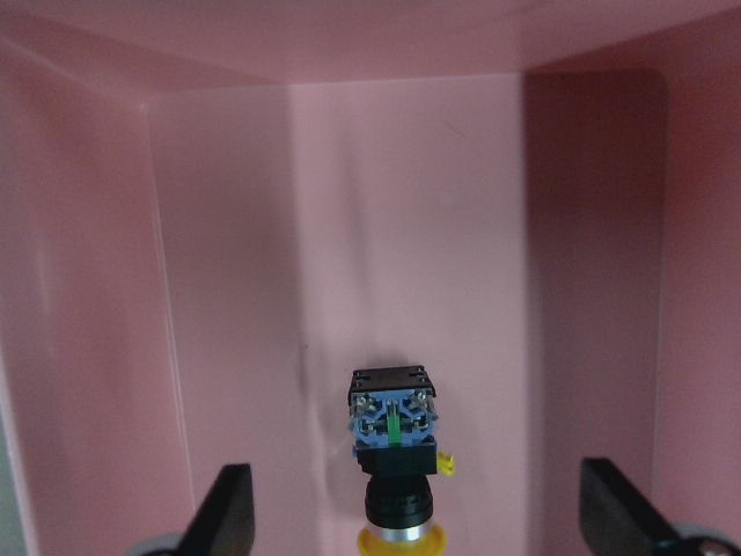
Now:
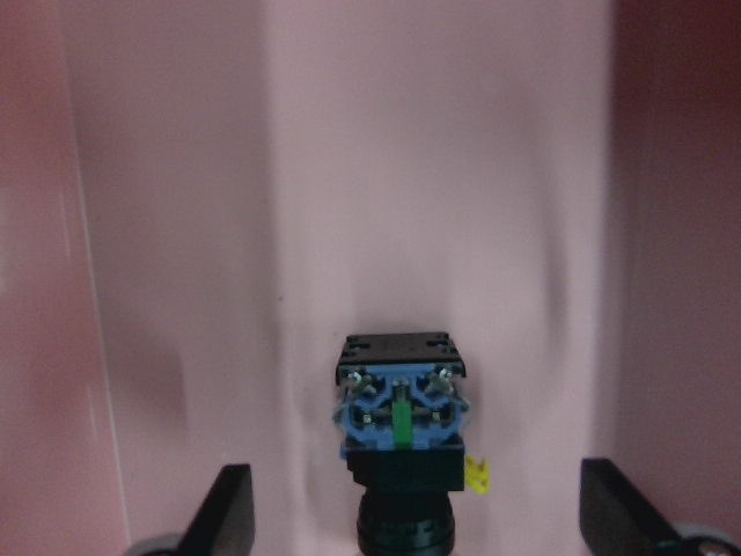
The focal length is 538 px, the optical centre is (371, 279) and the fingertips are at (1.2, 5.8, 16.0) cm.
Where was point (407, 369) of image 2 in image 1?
[396, 394]
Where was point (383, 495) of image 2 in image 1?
[383, 479]
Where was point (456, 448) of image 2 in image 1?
[431, 445]
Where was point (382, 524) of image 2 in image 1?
[382, 499]
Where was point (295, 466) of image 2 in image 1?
[318, 461]
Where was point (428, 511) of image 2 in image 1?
[414, 488]
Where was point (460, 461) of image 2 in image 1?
[433, 454]
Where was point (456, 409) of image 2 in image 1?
[430, 419]
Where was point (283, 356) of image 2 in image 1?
[308, 385]
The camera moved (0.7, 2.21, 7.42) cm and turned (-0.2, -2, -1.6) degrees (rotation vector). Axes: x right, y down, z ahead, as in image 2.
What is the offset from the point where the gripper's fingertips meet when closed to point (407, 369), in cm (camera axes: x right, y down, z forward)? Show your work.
Match in image 1: (396, 394)
Lens distortion: small
With the camera's turn undone = (396, 394) rotated by (0.2, 2, 1.6) degrees = (412, 393)
Parallax in y = 393 − 369 = 24 px
Pixels from centre = 393 − 279 = 114 px
Depth = (focal length × move down − pixels from centre × move ahead) ÷ parallax = (538 × 2.21 − 114 × 7.42) ÷ 24 = (1188.98 − 845.88) ÷ 24 = 343.1 ÷ 24 = 14.3 cm
Right of the camera = (x − centre x) × depth ÷ focal length = (407 − 371) × 14.3 ÷ 538 = 1.0 cm
Down from the camera = (y − centre y) × depth ÷ focal length = (369 − 279) × 14.3 ÷ 538 = 2.4 cm
Offset = (right, down, depth) − fingertips = (1.0, 2.4, 14.3) − (1.2, 5.8, 16.0) = (-0.2, -3.4, -1.7) cm
Is that point where the fingertips would close? no
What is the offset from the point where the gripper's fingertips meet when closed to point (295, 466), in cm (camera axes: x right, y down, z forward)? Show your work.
Match in image 1: (318, 461)
Lens distortion: small
With the camera's turn undone = (318, 461) rotated by (0.2, 2, 1.6) degrees = (332, 457)
Parallax in x = 332 − 295 = 37 px
Pixels from centre = 332 − 371 = -39 px
Depth = (focal length × move right − pixels from centre × move ahead) ÷ parallax = (538 × 0.7 − (-39) × 7.42) ÷ 37 = (376.6 − (-289.38)) ÷ 37 = 665.98 ÷ 37 = 18.0 cm
Right of the camera = (x − centre x) × depth ÷ focal length = (295 − 371) × 18.0 ÷ 538 = -2.5 cm
Down from the camera = (y − centre y) × depth ÷ focal length = (466 − 279) × 18.0 ÷ 538 = 6.3 cm
Offset = (right, down, depth) − fingertips = (-2.5, 6.3, 18.0) − (1.2, 5.8, 16.0) = (-3.7, 0.5, 2.0) cm
Is that point where the fingertips would close? no
